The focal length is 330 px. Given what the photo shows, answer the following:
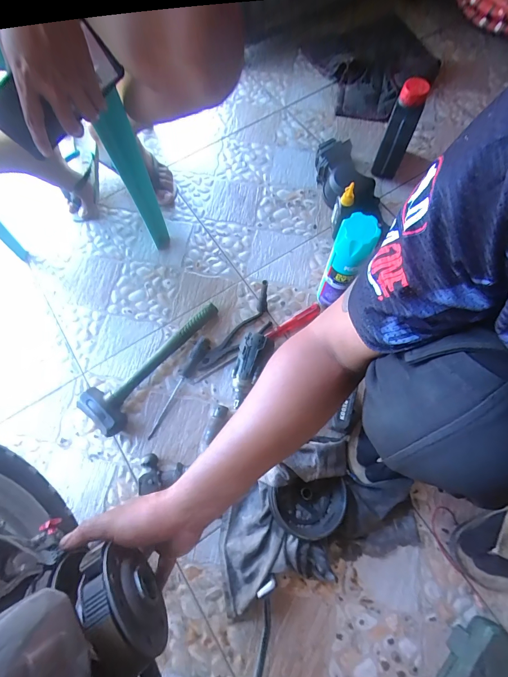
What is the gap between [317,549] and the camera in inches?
21.39

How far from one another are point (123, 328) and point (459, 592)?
2.608 feet

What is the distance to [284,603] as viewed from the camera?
0.56 metres

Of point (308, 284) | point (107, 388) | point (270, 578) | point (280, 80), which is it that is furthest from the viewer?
point (280, 80)

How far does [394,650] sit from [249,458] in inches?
18.98

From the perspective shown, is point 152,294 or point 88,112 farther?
point 152,294

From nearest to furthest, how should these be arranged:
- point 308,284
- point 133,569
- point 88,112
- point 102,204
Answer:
point 133,569, point 88,112, point 308,284, point 102,204

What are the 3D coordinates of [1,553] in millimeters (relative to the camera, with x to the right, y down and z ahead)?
(-268, 229, 355)

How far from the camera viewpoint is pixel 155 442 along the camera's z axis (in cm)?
65.0

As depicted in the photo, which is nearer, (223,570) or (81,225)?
(223,570)

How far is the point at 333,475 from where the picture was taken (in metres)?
0.57

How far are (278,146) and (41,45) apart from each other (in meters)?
0.69

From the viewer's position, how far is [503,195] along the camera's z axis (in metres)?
0.17

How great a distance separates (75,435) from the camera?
2.181ft

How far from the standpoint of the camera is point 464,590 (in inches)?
22.07

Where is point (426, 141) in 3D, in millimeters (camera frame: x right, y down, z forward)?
(459, -525, 889)

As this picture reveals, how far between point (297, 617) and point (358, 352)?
0.51 meters

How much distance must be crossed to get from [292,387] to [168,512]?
0.574 feet

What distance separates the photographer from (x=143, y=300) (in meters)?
0.77

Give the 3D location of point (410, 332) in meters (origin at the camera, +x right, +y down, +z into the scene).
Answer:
(0.122, -0.005, 0.259)

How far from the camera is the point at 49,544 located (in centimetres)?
46.5

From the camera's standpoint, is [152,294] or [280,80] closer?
[152,294]

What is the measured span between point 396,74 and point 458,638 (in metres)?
1.30
